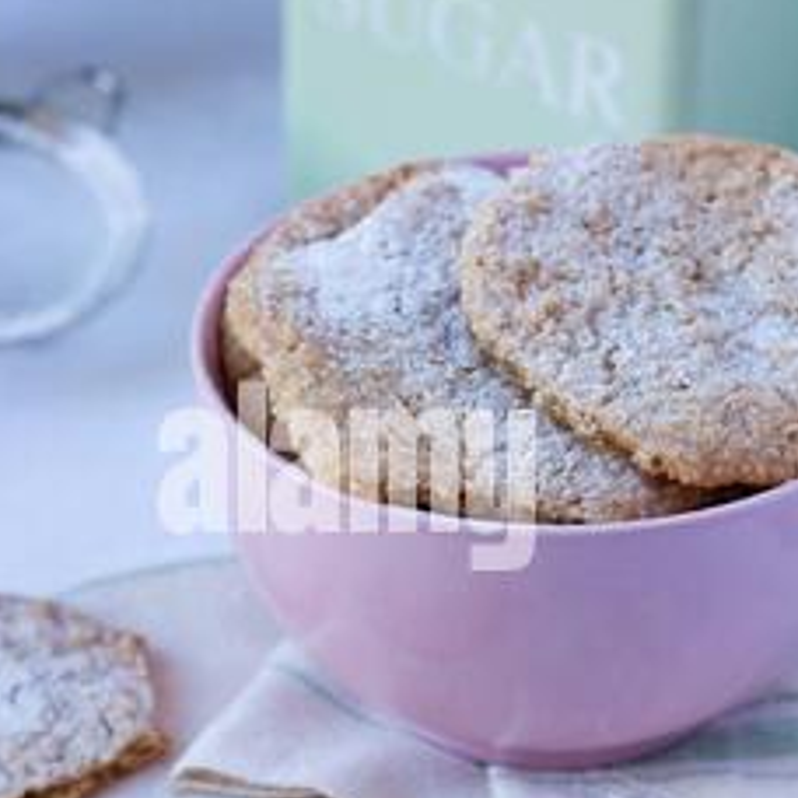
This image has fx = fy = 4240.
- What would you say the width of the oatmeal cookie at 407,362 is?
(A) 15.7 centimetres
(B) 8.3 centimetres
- B
